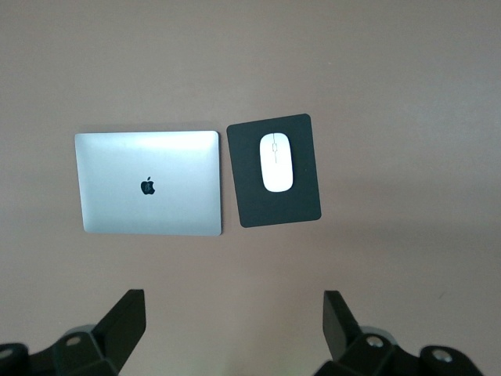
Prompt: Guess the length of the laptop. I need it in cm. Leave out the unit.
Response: 30.3

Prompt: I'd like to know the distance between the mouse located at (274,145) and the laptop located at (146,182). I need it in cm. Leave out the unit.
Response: 27.1

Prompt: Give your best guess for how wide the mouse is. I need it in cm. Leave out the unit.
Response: 6.0

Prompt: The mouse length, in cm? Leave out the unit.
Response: 11.1

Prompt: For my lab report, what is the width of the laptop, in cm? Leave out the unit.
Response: 20.9

